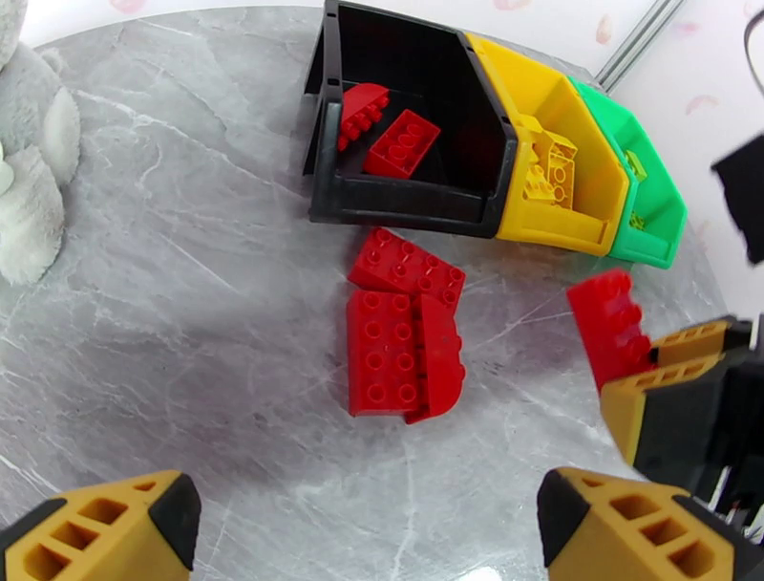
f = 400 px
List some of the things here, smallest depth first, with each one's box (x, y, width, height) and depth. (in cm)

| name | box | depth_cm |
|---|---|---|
| yellow toy brick | [523, 164, 33, 40] | 25.7 |
| black plastic bin | [304, 0, 214, 238] | 27.1 |
| yellow plastic bin | [468, 34, 161, 221] | 32.7 |
| green plastic bin | [570, 78, 117, 191] | 33.4 |

